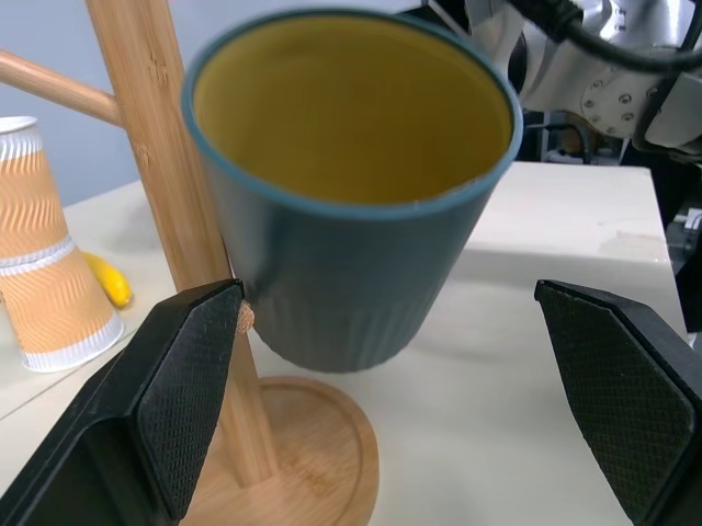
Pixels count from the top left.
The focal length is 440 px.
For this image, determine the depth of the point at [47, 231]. 28.7 centimetres
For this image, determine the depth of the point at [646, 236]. 44.2 centimetres
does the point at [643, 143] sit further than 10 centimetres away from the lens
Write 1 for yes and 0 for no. 1
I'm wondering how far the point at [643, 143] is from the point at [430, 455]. 20.6 centimetres
